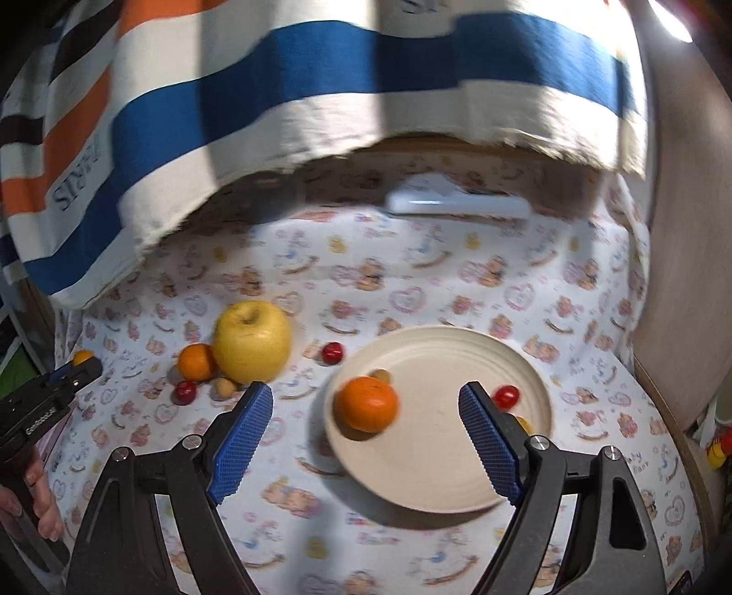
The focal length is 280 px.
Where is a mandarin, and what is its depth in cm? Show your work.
Pixel: (367, 403)
Edges: (340, 390), (394, 418)
Span in pixels = √((394 - 340)² + (418 - 390)²) = 61 px
Real span ≈ 4.7 cm
Depth = focal length × real span / span in pixels = 280 × 4.7 / 61 = 21.6 cm
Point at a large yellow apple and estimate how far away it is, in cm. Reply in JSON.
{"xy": [252, 333], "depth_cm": 24.7}
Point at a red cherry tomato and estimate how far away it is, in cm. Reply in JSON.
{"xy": [507, 395], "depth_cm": 21.5}
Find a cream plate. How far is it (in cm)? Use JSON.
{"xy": [423, 463], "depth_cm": 19.1}
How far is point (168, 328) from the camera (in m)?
0.33
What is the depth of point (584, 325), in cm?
26.4
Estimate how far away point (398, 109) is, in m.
0.22
